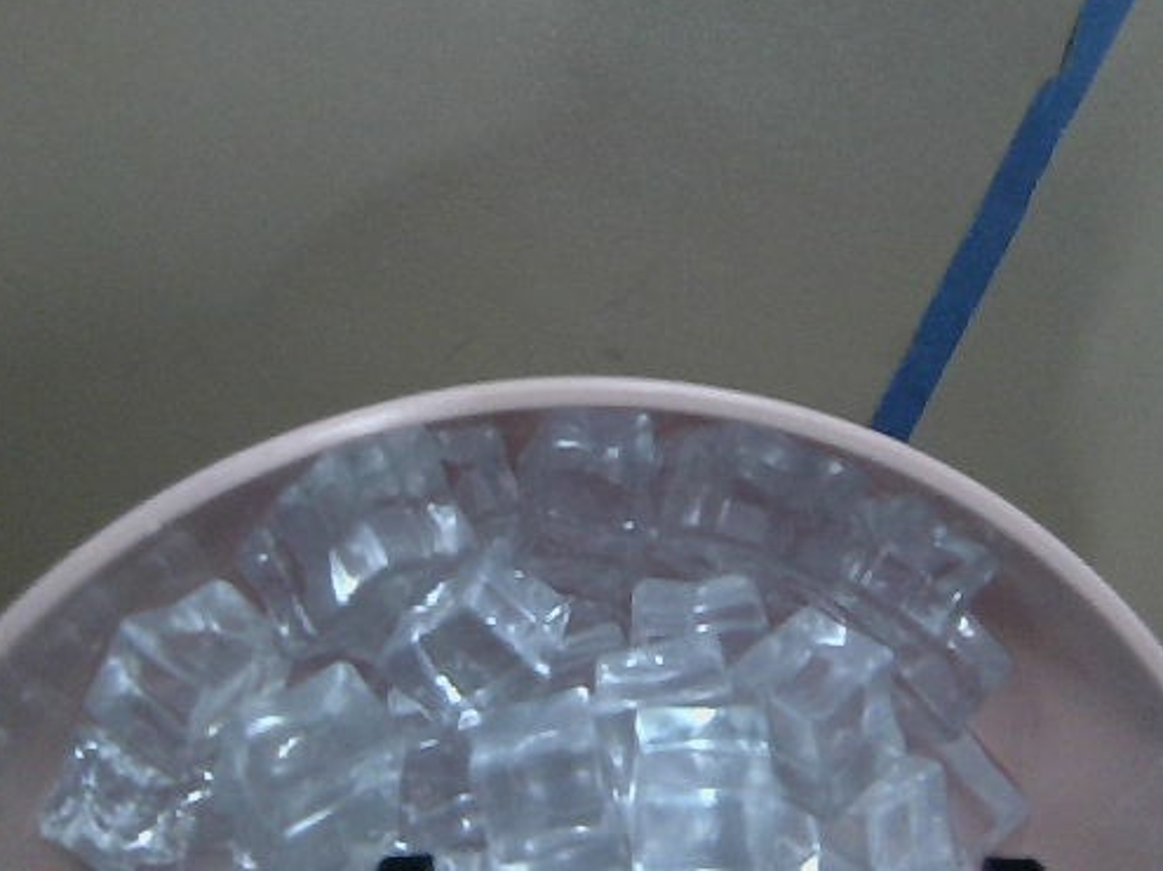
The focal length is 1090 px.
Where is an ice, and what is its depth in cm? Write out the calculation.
Position in the image: (308, 759)
Edges: (230, 820), (397, 744)
Size in pixels = sqrt((397 - 230)^2 + (820 - 744)^2) = 183 px
Physical size ≈ 2.9 cm
Distance from the camera = focal length * physical size / size in pixels = 1090 * 2.9 / 183 = 17.3 cm
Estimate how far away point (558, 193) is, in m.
0.230
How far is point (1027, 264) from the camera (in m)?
0.239
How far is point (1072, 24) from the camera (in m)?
0.233
